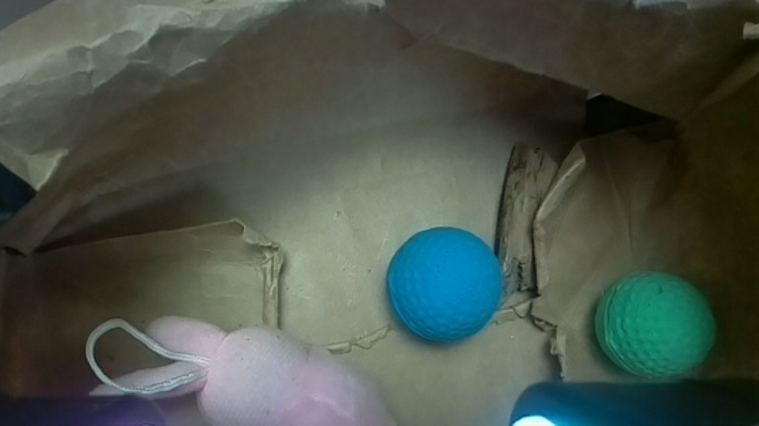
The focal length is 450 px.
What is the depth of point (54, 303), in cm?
16.9
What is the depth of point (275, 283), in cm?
17.0
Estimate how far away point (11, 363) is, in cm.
15.6
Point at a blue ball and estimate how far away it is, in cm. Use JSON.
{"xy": [444, 285], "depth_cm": 14.9}
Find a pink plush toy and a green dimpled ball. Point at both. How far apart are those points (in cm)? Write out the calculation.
Pink plush toy: pixel (297, 405), depth ≈ 13.3 cm
Green dimpled ball: pixel (655, 325), depth ≈ 15.2 cm
Difference across the image ≈ 12.8 cm
Depth difference = 15.2 − 13.3 = 1.9 cm
Total distance = √(difference across the image² + depth difference²) = √(12.8² + 1.9²) = 12.9 cm
